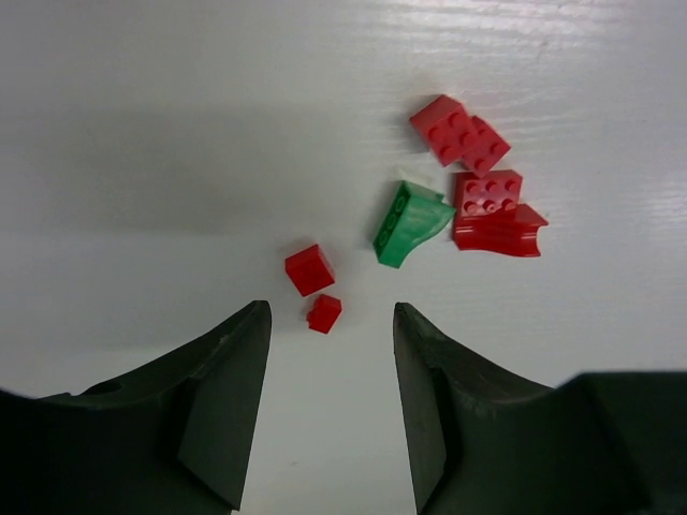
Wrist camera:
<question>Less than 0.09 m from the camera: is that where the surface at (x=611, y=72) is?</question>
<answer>no</answer>
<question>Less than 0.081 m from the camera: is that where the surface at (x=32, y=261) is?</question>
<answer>no</answer>
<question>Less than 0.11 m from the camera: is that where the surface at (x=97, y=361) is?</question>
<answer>no</answer>
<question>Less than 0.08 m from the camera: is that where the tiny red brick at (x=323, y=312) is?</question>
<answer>no</answer>
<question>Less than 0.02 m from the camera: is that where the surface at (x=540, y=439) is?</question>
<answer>no</answer>
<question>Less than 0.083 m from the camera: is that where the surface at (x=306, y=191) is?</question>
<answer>no</answer>
